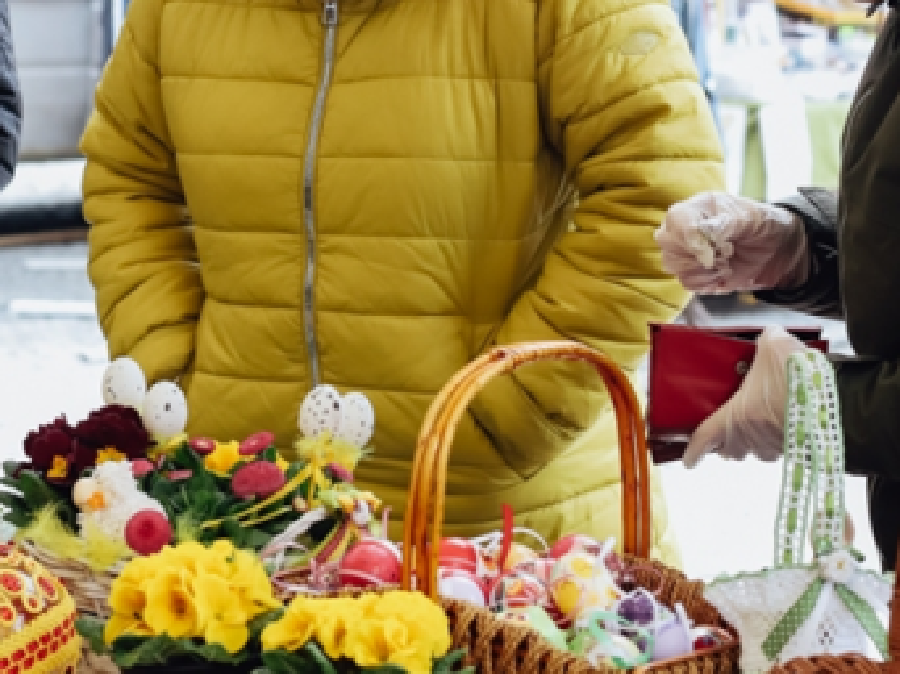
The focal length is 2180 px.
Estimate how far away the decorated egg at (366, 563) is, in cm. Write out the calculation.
Endpoints: (339, 563), (402, 563)
Real span ≈ 4.3 cm
Span in pixels = 402 - 339 = 63 px
Depth = focal length * real span / span in pixels = 2180 * 4.3 / 63 = 148.8 cm
